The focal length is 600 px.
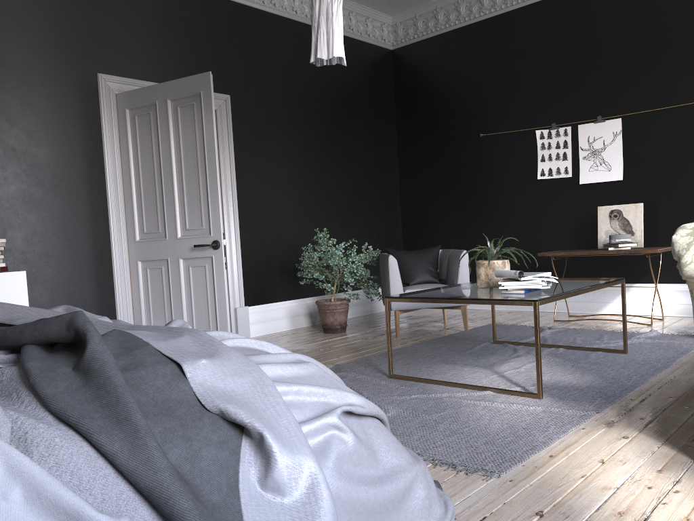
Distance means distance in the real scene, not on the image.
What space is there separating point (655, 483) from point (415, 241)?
20.1 feet

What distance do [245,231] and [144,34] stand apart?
2.09 m

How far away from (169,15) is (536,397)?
479 cm

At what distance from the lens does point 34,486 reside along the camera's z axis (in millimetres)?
1092

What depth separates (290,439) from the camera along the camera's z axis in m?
1.39

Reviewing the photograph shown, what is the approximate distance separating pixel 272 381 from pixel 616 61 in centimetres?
613

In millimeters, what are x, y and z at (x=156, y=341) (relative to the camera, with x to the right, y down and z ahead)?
(-513, 186, 1617)

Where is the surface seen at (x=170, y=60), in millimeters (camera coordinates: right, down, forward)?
(-1681, -2021, 5722)

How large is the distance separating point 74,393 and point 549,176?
639cm

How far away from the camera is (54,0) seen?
4.94 metres

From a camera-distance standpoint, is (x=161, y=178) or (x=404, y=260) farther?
(x=404, y=260)

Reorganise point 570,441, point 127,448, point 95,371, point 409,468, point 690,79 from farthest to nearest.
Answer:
point 690,79, point 570,441, point 409,468, point 95,371, point 127,448

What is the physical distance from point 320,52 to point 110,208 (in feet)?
9.95

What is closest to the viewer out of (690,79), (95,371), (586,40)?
(95,371)

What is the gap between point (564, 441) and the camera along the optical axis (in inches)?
106

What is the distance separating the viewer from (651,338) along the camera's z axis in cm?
496

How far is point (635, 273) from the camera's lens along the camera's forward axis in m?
6.31

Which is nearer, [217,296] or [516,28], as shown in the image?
[217,296]

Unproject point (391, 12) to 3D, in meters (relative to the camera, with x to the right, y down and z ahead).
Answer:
(0.58, -3.41, 7.88)

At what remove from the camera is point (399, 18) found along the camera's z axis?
26.2 feet

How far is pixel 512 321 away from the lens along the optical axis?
21.0 ft

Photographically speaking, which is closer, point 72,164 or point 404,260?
point 72,164

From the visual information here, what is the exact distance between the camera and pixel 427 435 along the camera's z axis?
9.43 feet
